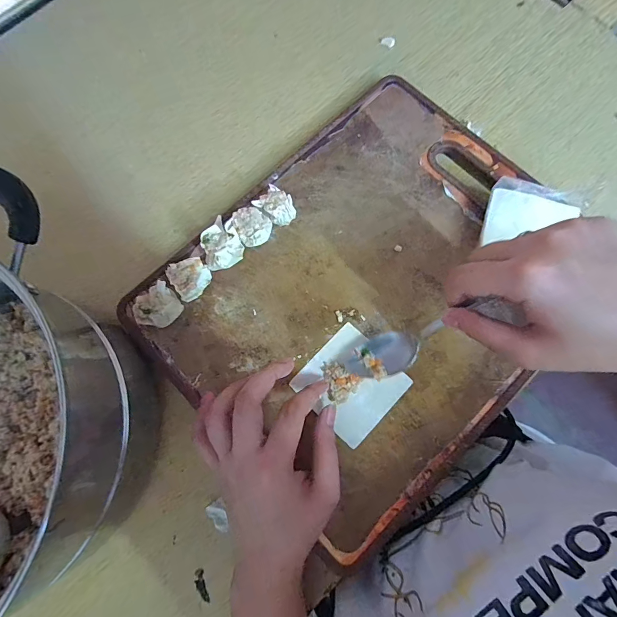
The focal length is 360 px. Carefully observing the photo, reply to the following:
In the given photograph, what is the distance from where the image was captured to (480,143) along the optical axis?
1.171ft

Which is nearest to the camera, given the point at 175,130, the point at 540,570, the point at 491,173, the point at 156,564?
the point at 540,570

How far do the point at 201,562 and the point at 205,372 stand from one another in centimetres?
15.5

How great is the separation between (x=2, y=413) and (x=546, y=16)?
673mm

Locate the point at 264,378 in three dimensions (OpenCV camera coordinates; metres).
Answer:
(-0.032, 0.050, 0.256)

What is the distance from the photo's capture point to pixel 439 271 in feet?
1.07

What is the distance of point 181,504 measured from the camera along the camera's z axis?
0.30 m

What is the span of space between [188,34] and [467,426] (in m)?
0.51

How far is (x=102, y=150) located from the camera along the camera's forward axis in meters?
0.39

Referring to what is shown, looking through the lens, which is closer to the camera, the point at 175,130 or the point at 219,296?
the point at 219,296

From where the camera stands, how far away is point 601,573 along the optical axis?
0.566 ft

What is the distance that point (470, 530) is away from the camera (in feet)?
0.82

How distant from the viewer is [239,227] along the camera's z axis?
0.32 meters

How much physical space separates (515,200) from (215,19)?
1.276ft

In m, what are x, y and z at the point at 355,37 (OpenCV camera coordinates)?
(0.054, -0.315, 0.414)

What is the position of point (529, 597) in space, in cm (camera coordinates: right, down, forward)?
(11.3, 14.8, 18.3)

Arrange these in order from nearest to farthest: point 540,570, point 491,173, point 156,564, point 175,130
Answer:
point 540,570
point 156,564
point 491,173
point 175,130

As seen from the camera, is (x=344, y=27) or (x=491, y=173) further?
(x=344, y=27)

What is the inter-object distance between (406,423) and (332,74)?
37.9 cm

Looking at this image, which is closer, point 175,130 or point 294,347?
point 294,347

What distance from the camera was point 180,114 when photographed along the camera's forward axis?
1.295 feet

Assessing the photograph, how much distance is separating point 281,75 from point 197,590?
1.671 feet

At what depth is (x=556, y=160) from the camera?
1.208 ft
